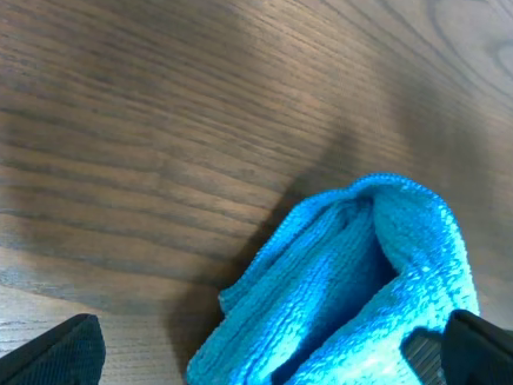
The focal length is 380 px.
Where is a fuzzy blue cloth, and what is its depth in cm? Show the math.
Position in the image: (354, 278)
Edge pixels: (228, 289), (473, 289)
Apparent span = 473 - 228 = 245 px
Real span ≈ 11.6 cm
Distance = focal length · real span / apparent span = 380 · 11.6 / 245 = 18.0 cm
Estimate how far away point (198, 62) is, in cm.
20.3
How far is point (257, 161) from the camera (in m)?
0.22
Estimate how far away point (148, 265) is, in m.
0.19
